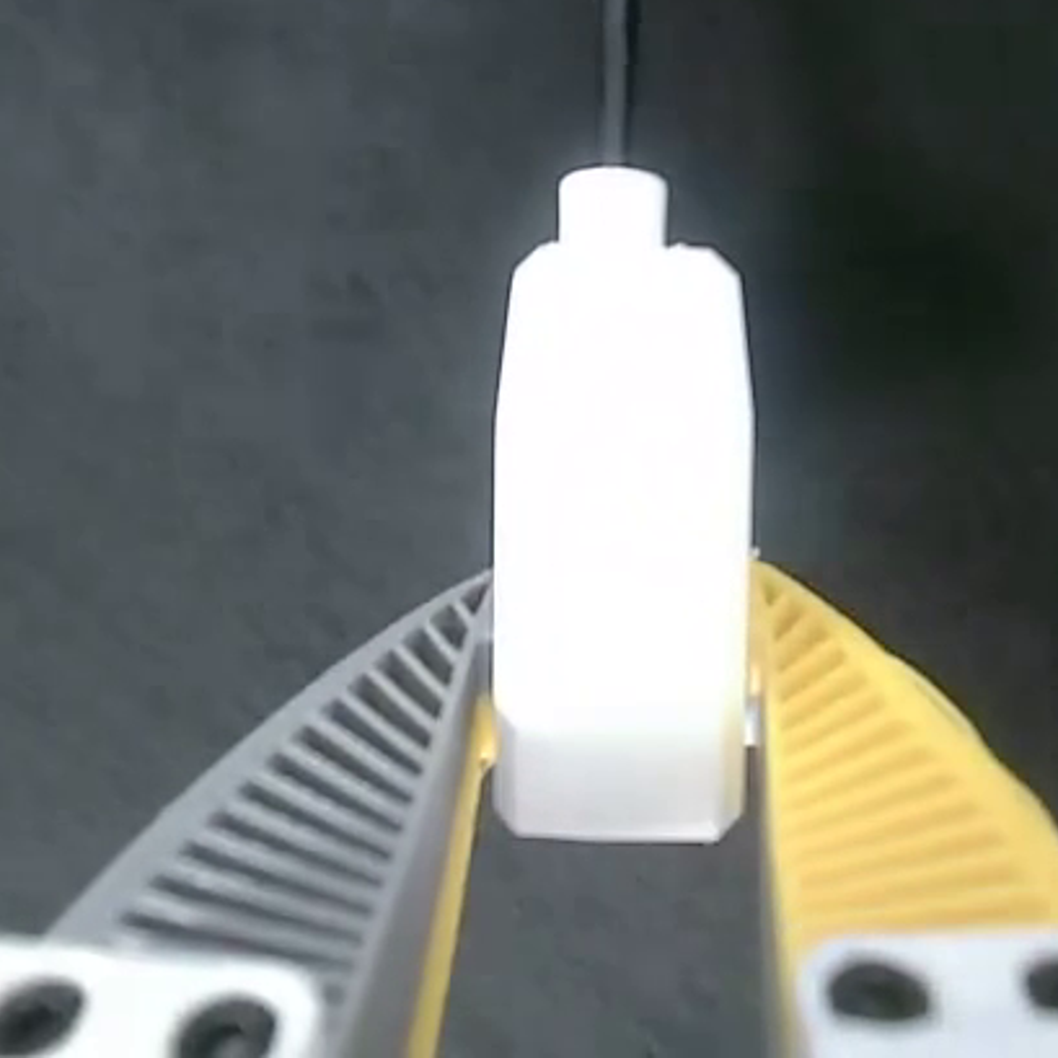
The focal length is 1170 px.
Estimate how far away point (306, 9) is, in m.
0.14
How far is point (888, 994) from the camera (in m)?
0.07
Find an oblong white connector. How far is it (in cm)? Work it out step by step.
Pixel: (622, 435)
Edges: (617, 840), (627, 170)
Size in pixels = sqrt((627 - 617)^2 + (840 - 170)^2) = 670 px
Physical size: about 6.2 cm
Depth = focal length * physical size / size in pixels = 1170 * 6.2 / 670 = 10.8 cm
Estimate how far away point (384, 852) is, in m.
0.09
